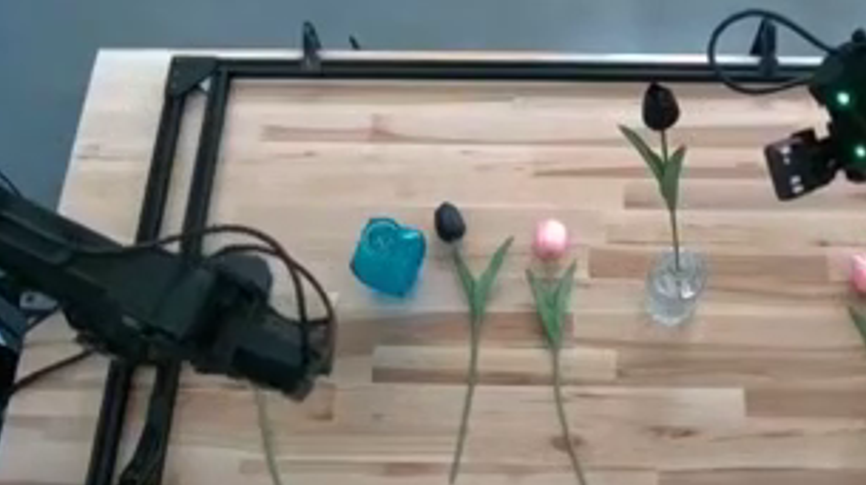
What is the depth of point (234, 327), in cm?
76.5
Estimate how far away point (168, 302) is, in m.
0.718
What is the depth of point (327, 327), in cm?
89.5
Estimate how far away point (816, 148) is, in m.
0.877
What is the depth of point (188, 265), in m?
0.731
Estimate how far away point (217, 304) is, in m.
0.742
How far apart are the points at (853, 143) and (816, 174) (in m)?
0.044
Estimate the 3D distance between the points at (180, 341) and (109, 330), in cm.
21.5
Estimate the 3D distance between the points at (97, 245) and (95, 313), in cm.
20.7
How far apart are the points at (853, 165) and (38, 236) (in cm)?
70.5
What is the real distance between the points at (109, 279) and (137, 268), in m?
0.022
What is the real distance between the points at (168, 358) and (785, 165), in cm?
62.3
